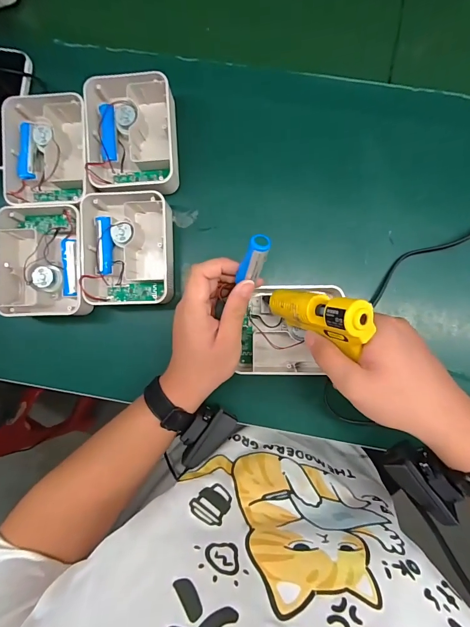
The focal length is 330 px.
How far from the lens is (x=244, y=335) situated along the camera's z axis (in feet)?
1.30

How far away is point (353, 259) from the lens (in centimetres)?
41.5

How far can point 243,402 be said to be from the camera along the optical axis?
405 mm

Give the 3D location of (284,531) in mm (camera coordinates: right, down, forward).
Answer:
(43, 187, 287)

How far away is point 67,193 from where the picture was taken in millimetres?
413

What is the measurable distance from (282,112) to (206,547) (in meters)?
0.47

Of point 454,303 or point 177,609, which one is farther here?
point 454,303

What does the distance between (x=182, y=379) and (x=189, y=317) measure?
2.76 inches

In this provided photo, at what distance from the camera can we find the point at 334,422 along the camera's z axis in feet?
1.31

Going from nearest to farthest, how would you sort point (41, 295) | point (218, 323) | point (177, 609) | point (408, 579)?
point (177, 609) → point (408, 579) → point (218, 323) → point (41, 295)

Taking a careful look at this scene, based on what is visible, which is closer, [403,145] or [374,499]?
[374,499]

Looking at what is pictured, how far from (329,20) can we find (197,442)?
535 mm

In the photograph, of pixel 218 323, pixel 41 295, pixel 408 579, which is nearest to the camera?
pixel 408 579

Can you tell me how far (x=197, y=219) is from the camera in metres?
0.42

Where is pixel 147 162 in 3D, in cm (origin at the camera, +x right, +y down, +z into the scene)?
(-10.6, -18.3, 40.6)

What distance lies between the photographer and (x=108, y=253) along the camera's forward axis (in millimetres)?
395

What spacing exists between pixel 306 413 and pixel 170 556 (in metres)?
0.22

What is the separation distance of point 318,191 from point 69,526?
464 millimetres

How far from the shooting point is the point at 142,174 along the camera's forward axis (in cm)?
40.5

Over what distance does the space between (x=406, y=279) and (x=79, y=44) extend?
515 mm

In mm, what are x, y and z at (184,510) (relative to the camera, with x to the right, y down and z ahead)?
(-43, 170, 288)

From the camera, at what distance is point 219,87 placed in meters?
0.42

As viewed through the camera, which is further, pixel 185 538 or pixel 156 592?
pixel 185 538
